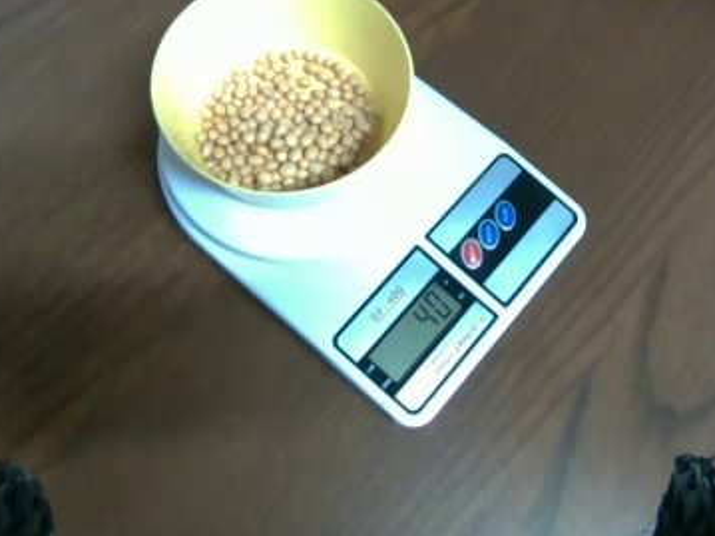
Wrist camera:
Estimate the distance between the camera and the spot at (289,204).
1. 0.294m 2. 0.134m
1
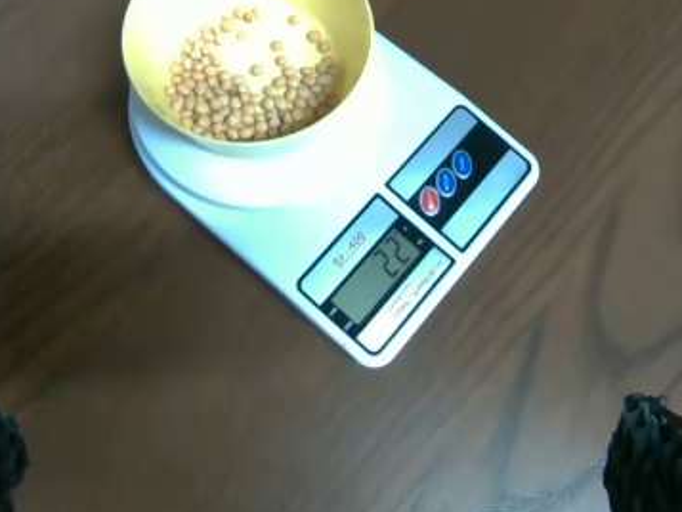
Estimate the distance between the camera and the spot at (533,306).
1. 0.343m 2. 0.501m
1
